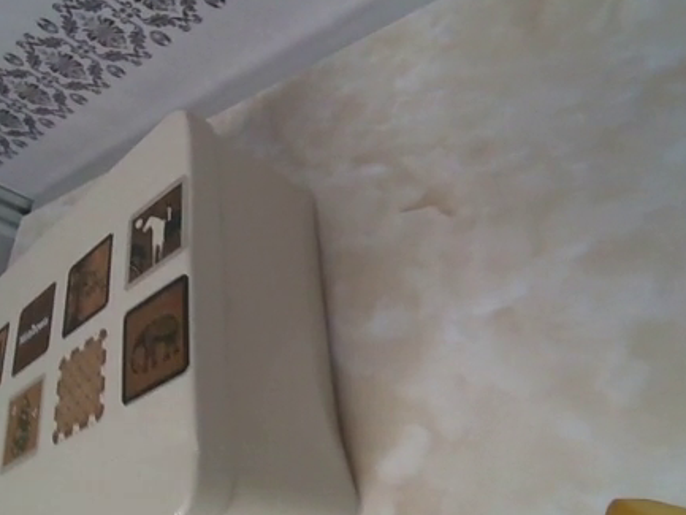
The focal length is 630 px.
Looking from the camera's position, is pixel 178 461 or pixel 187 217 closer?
pixel 178 461

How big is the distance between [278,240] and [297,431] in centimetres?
8.6

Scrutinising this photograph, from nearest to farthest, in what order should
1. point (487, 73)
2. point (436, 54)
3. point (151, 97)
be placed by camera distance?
point (487, 73), point (436, 54), point (151, 97)

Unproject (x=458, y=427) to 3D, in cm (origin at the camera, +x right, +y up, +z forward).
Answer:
(4.1, -6.1, 22.5)

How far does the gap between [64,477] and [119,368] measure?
50 millimetres

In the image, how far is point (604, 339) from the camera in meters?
0.20

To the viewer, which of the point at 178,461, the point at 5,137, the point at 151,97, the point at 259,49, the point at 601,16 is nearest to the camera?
the point at 178,461

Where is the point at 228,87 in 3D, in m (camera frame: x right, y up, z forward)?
(-0.082, 0.120, 0.444)

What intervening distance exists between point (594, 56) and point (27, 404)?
10.99 inches

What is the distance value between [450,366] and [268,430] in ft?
0.24

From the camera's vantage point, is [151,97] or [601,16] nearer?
[601,16]

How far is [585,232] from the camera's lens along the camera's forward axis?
223mm

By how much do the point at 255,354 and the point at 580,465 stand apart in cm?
11.4

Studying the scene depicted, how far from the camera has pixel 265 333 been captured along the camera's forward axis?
0.778 ft

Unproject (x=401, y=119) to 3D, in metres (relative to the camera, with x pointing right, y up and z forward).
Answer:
(0.027, 0.065, 0.304)

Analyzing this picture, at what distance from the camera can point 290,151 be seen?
0.35m

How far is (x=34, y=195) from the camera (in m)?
0.67

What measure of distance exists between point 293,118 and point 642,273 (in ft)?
0.72

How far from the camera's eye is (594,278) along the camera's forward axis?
214 millimetres

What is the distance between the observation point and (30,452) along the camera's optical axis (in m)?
0.25

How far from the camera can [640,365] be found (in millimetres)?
195

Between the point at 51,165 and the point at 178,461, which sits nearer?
the point at 178,461

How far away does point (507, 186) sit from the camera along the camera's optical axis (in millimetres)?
251
